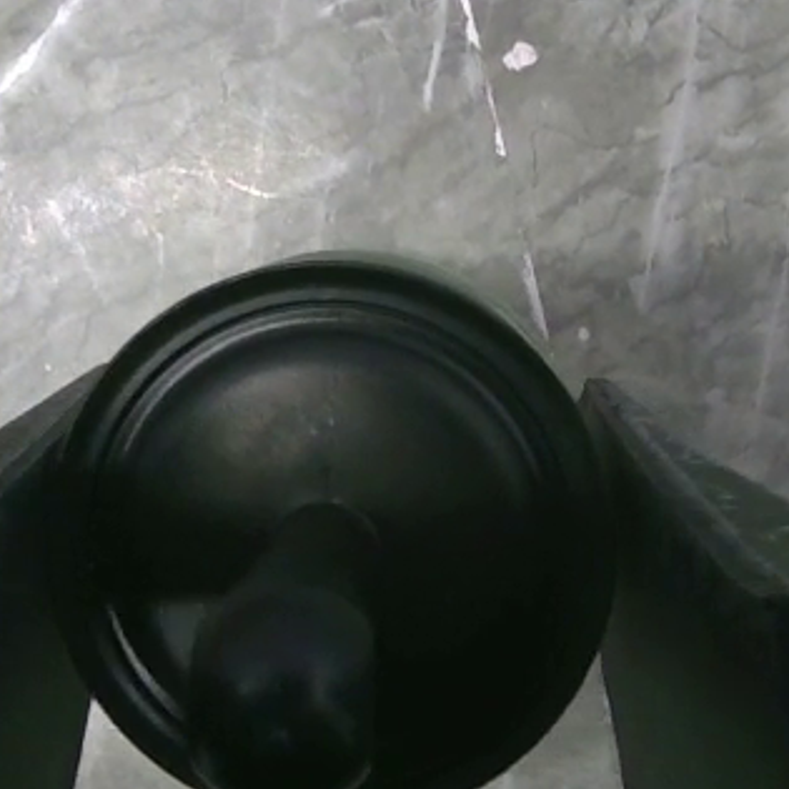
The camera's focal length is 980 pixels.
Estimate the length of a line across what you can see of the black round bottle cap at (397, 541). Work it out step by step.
Physical size ~ 6.1 cm
Edge pixels: (61, 541), (607, 541)
Apparent size = 607 - 61 = 546 px
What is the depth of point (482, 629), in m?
0.107
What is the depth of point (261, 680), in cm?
7.7
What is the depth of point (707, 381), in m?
0.211
